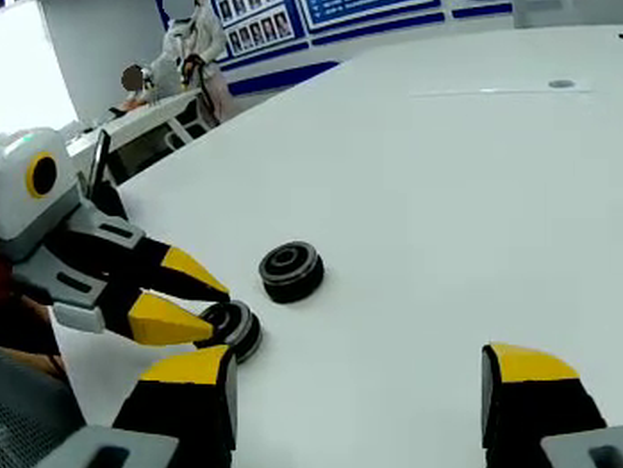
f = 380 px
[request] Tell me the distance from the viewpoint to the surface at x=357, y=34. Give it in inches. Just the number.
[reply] 95.7
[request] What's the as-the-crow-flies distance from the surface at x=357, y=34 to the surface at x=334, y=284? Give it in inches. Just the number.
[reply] 104.1
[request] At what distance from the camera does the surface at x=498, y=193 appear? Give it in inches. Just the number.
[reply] 10.2
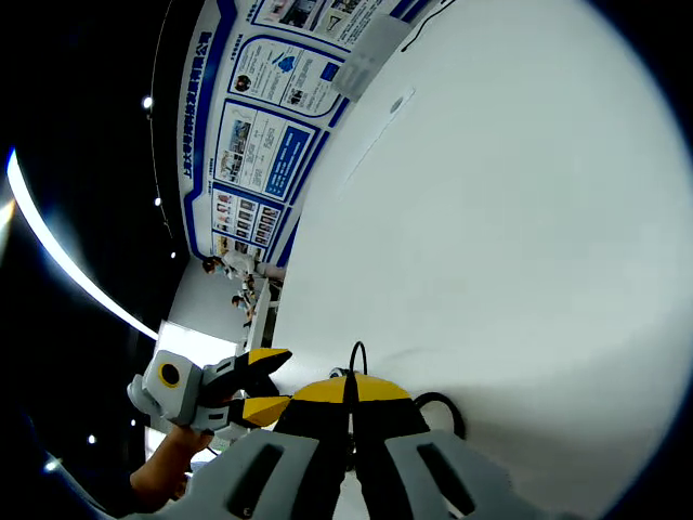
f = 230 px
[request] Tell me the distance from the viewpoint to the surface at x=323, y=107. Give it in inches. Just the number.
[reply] 68.4
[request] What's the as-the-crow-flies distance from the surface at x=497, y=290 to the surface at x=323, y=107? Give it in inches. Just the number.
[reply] 88.4
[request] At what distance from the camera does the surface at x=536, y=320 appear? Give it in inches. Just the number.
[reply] 3.0
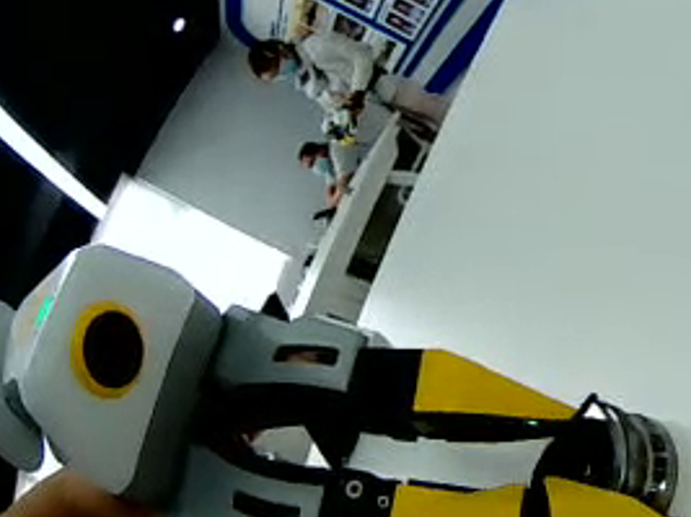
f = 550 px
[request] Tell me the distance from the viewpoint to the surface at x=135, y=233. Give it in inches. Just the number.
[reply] 165.5
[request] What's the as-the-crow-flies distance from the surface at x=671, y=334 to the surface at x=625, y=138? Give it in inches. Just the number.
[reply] 4.6
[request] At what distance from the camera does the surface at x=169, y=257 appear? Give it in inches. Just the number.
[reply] 166.2
